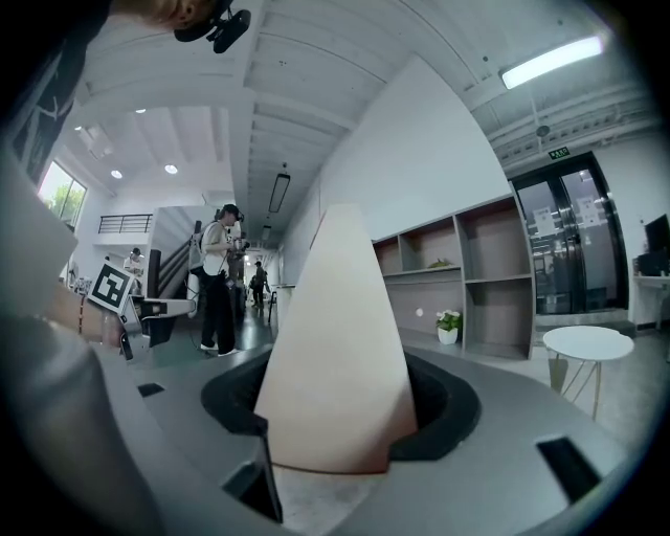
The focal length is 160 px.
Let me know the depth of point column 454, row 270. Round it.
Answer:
around 64 centimeters
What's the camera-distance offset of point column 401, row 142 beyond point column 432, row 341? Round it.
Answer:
around 29 centimeters
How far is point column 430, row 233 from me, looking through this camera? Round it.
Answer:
around 77 centimeters
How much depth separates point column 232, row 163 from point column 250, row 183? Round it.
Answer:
around 71 centimeters
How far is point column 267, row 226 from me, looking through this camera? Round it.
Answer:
around 392 centimeters
